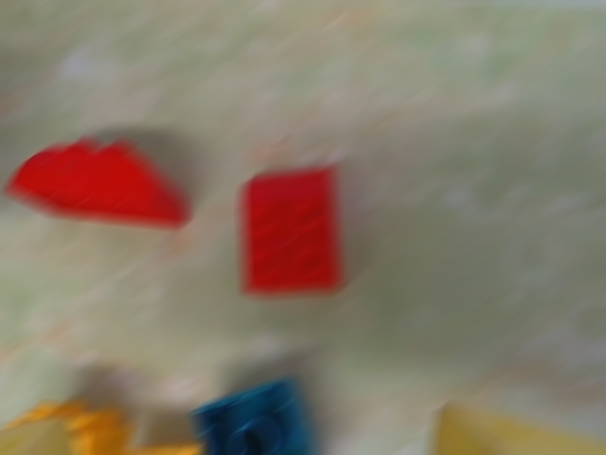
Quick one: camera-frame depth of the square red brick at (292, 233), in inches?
about 7 inches

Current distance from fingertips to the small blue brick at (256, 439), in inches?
about 3 inches

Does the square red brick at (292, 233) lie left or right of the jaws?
right

